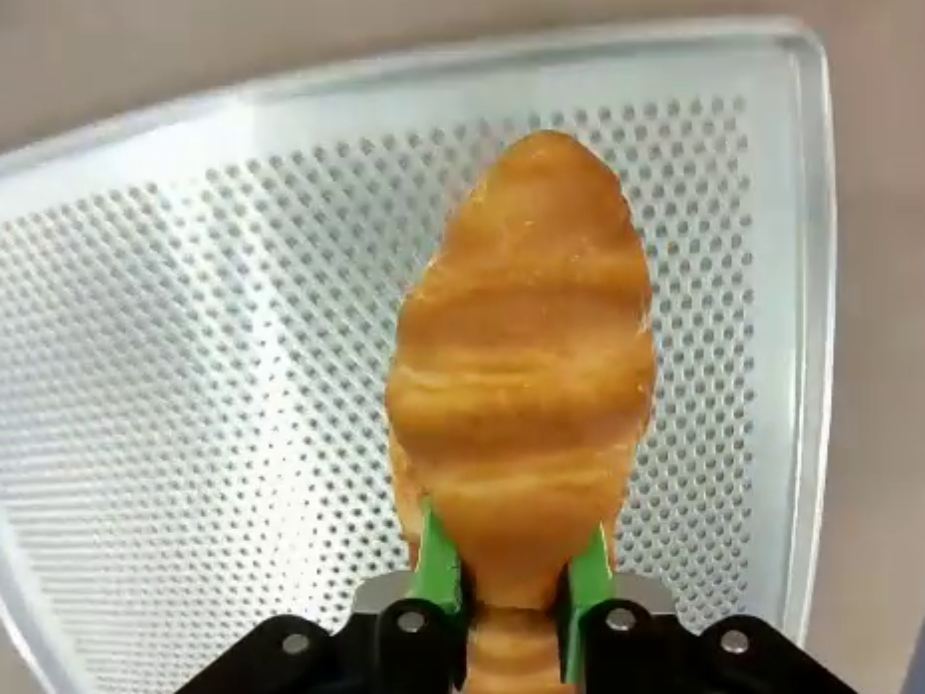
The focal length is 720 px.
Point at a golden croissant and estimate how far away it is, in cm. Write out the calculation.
Position in the image: (519, 387)
Edges: (387, 406), (635, 448)
Apparent size = sqrt((635 - 387)^2 + (448 - 406)^2) = 252 px
Real size ≈ 4.4 cm
Distance = focal length * real size / apparent size = 720 * 4.4 / 252 = 12.6 cm
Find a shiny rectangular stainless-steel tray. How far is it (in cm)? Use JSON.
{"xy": [134, 316], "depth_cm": 25.2}
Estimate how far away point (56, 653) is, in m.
0.310
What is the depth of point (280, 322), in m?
0.256
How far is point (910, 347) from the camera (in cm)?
27.3
